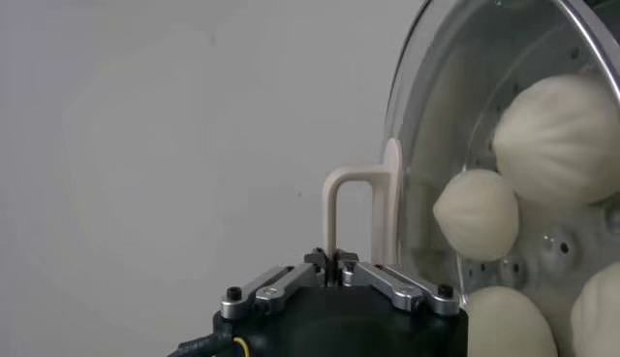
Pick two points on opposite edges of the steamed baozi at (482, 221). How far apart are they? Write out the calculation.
True size ≈ 7.3 cm
Edges: (459, 173), (500, 257)
Size in pixels = √((500 − 459)² + (257 − 173)²) = 93 px
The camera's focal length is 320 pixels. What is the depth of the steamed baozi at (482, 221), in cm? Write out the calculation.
Depth = focal length × true size ÷ size in pixels = 320 × 7.3 ÷ 93 = 25.1 cm
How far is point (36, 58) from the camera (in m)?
0.451
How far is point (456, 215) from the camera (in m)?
0.257
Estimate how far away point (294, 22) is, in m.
0.454
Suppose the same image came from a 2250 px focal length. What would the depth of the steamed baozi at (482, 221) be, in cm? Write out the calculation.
Depth = focal length × true size ÷ size in pixels = 2250 × 7.3 ÷ 93 = 176.6 cm
